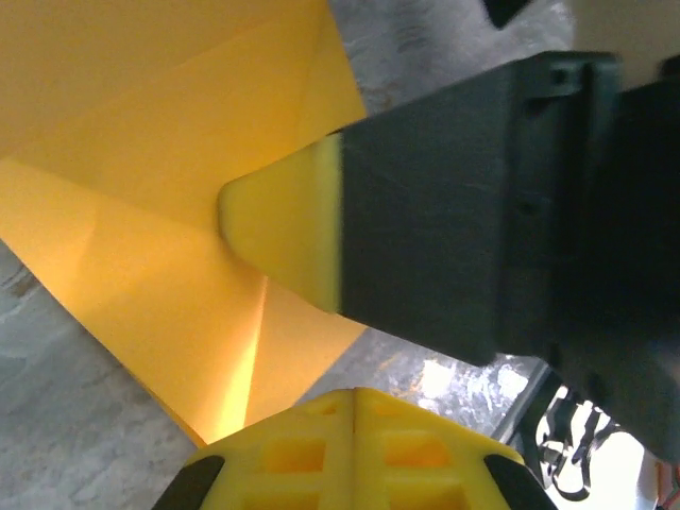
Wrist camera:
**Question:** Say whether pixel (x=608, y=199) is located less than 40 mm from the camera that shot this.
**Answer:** no

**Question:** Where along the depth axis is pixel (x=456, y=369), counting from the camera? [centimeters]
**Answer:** About 19.5 cm from the camera.

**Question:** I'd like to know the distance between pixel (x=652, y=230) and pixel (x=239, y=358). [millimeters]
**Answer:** Looks like 99 mm.

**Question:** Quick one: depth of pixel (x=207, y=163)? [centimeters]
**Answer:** About 10.2 cm from the camera.

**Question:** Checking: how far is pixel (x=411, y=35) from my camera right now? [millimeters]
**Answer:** Roughly 144 mm from the viewpoint.

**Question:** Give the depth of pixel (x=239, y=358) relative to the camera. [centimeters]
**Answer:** Maybe 11.6 cm.

